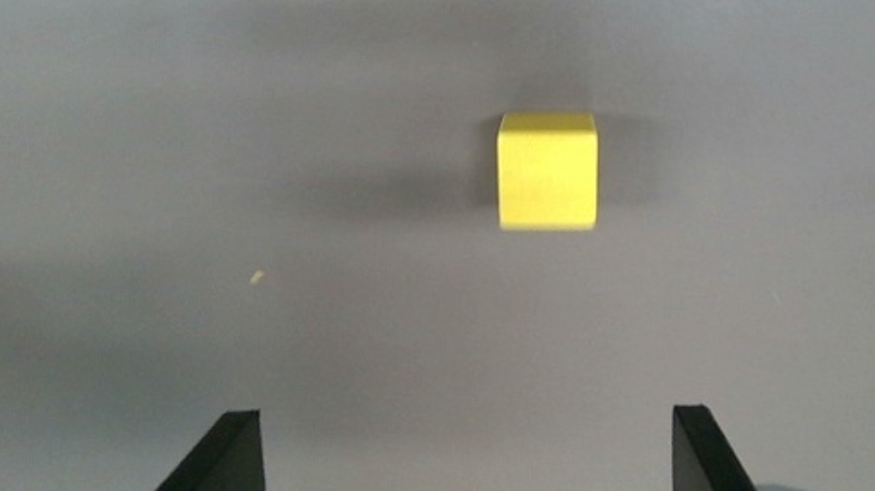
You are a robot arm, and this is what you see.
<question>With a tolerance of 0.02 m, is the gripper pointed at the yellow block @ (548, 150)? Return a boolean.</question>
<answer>false</answer>
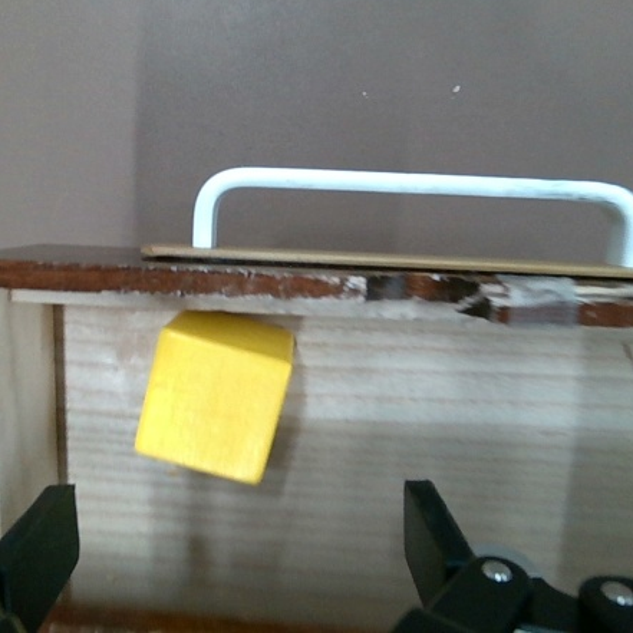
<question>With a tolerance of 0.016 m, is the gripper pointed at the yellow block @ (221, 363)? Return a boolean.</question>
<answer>false</answer>
